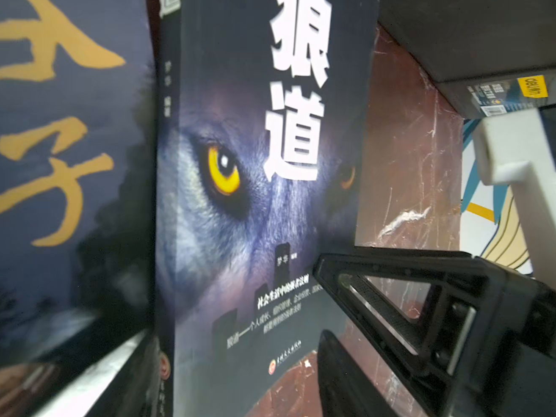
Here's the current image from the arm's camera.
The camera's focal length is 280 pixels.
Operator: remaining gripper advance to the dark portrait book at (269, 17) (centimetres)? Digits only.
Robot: 7.0
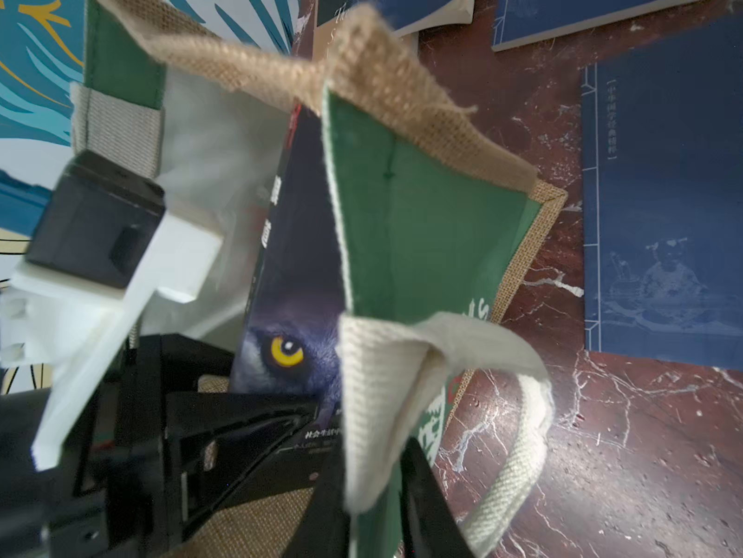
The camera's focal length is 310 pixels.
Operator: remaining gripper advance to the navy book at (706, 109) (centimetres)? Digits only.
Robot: 14.1
